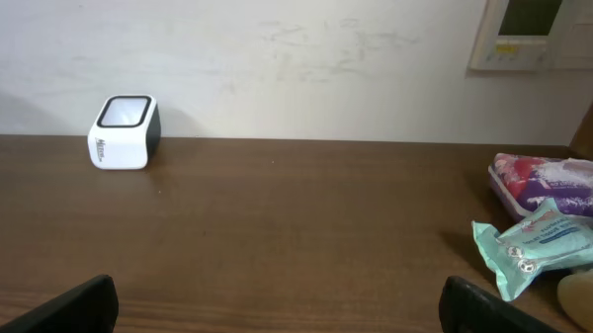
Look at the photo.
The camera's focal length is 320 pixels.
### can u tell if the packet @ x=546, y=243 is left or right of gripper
right

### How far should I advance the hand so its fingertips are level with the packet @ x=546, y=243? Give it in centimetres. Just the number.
18.0

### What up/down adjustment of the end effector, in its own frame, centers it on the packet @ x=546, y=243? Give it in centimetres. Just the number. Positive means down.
11.3

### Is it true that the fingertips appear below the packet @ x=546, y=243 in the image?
yes

